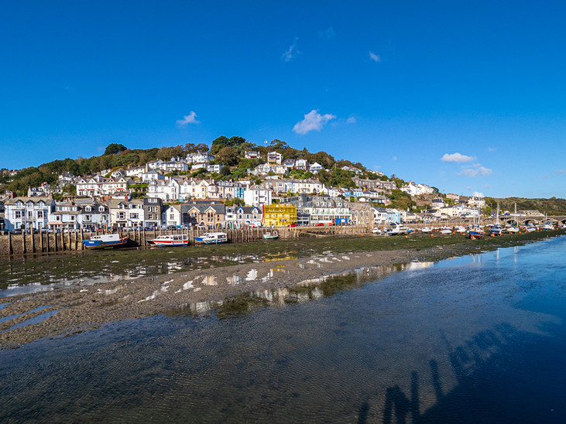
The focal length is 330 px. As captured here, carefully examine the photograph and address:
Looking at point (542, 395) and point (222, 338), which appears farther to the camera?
point (222, 338)

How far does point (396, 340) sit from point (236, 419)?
7187 mm

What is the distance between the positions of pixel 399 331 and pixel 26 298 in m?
19.4

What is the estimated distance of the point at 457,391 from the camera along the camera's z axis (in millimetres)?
8895

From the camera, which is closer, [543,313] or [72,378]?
[72,378]

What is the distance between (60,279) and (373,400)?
79.8ft

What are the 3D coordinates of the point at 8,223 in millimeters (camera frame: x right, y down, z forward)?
(-57317, 2494, 68199)

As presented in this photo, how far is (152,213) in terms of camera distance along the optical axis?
78465 mm

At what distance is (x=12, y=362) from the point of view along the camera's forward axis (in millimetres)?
10313

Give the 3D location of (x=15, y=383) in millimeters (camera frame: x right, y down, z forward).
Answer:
(-7586, 4890, 9182)

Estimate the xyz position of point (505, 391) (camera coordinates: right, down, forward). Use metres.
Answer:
(6.09, 4.95, 8.90)

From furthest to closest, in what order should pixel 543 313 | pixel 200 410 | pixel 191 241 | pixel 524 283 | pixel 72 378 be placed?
pixel 191 241 → pixel 524 283 → pixel 543 313 → pixel 72 378 → pixel 200 410

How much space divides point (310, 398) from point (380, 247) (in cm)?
4367

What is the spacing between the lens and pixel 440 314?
15.6 metres

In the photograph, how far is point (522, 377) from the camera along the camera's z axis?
963 centimetres

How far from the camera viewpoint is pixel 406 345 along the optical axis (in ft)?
38.9

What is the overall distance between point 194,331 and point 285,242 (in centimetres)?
4809

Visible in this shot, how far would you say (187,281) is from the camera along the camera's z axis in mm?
23054

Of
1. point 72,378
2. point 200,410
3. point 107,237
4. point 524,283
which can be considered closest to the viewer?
point 200,410

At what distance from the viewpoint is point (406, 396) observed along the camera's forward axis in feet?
28.3

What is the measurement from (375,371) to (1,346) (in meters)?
12.8

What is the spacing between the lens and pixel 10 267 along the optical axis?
102ft

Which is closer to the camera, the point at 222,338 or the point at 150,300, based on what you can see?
the point at 222,338
